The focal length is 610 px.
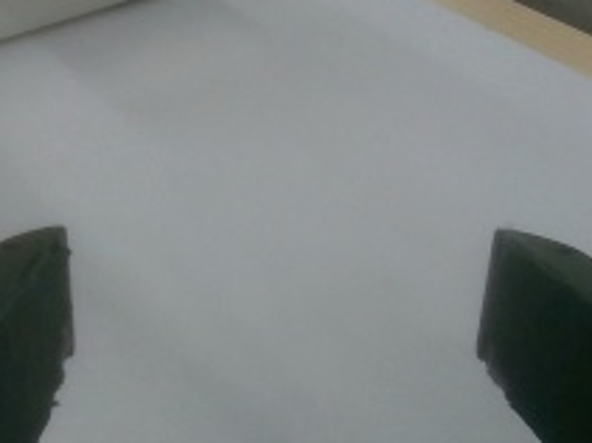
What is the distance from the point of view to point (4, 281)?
0.245 ft

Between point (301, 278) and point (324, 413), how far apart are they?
0.193 feet

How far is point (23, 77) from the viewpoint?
0.324 m

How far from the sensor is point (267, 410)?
211 mm

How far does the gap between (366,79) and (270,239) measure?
0.140 metres

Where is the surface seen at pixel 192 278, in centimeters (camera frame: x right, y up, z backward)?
(-4.3, -2.3, -24.5)

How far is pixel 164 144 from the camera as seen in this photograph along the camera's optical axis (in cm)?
29.9

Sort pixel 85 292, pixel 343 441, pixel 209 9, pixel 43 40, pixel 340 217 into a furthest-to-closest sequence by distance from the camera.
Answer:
pixel 209 9 > pixel 43 40 > pixel 340 217 > pixel 85 292 > pixel 343 441

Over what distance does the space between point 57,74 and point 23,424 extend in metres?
0.295

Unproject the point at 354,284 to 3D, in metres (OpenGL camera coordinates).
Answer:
(0.023, -0.026, -0.254)

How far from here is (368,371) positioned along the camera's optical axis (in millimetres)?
227

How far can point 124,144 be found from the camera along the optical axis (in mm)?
296

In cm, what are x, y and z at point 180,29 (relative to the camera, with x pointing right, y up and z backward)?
(-7.3, 12.1, -37.7)

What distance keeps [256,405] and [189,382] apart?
25mm

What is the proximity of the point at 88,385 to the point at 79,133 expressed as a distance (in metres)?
0.141

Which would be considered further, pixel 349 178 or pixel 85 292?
pixel 349 178

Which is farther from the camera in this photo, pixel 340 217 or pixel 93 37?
pixel 93 37

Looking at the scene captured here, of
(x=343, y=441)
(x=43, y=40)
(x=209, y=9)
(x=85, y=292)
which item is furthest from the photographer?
(x=209, y=9)

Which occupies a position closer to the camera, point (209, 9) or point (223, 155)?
point (223, 155)

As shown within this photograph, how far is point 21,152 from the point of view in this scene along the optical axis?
0.927 feet

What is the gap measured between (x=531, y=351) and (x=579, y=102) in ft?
1.048

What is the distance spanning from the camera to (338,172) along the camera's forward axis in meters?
0.301

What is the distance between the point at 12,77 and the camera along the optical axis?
1.060ft
